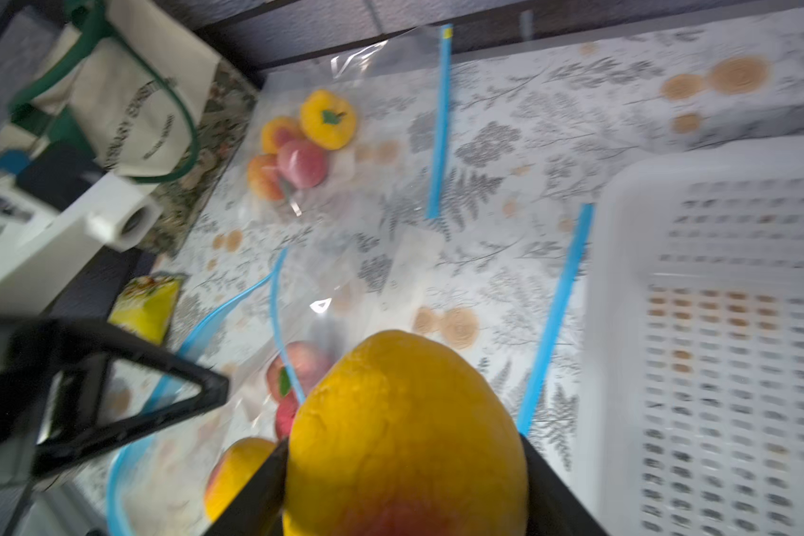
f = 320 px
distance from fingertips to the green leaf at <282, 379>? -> 289 mm
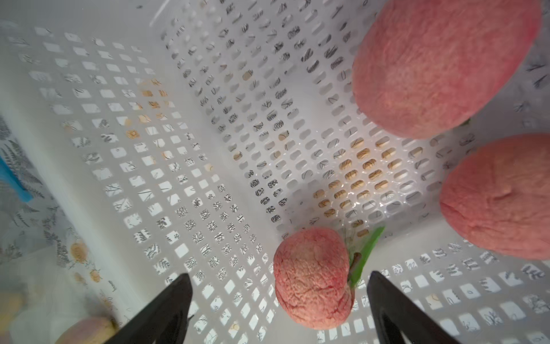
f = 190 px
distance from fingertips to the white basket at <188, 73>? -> 187 mm
